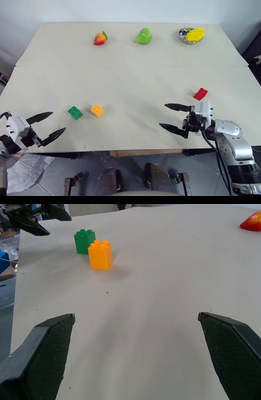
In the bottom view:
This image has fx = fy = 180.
depth from camera for the orange-yellow cube at column 100, row 254
I need it in m.
Around 0.306 m.

depth from camera for the point at column 64, row 275
I need it in m.
Around 0.312 m.

depth from camera for the point at column 159, row 310
I need it in m.
Around 0.229 m.

